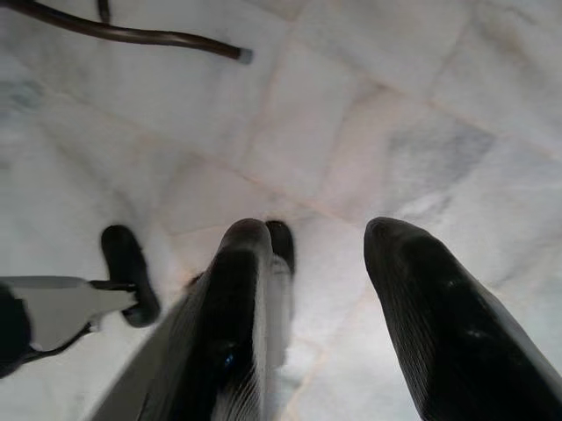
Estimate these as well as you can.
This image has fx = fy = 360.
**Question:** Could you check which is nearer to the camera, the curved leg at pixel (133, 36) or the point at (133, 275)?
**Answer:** The curved leg at pixel (133, 36)

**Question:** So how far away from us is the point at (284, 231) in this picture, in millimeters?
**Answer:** Approximately 646 millimeters

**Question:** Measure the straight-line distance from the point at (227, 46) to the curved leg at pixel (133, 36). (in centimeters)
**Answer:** Approximately 15.2 centimeters

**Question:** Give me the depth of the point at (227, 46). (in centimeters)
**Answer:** Approximately 60.9 centimeters

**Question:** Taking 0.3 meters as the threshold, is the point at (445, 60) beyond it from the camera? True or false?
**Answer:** True

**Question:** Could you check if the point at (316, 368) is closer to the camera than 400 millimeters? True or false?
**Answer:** False

